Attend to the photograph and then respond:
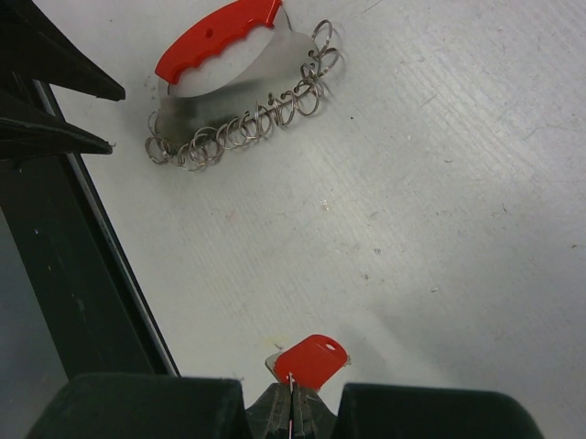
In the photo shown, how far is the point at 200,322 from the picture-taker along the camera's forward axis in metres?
0.295

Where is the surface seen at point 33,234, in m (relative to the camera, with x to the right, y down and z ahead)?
(-0.289, 0.019, 0.400)

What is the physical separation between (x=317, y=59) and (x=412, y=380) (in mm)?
203

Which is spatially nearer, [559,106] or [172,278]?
[559,106]

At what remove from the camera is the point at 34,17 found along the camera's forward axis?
0.220 meters

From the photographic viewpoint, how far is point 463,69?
0.606 ft

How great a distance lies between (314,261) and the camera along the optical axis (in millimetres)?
238

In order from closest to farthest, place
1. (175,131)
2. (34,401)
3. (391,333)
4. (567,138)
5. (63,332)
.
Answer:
(567,138), (391,333), (175,131), (63,332), (34,401)

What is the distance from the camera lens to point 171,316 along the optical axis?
0.310 meters

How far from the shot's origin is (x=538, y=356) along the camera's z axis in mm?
181

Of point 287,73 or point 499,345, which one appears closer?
point 499,345

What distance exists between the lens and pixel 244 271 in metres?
0.268

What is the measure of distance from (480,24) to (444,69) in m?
0.026

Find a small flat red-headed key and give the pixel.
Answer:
(311, 359)

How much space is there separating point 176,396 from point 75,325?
16.29 inches

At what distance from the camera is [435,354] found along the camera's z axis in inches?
8.12

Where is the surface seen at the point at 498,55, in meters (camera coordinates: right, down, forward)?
(0.103, -0.081, 0.177)

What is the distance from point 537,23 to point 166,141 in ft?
0.827
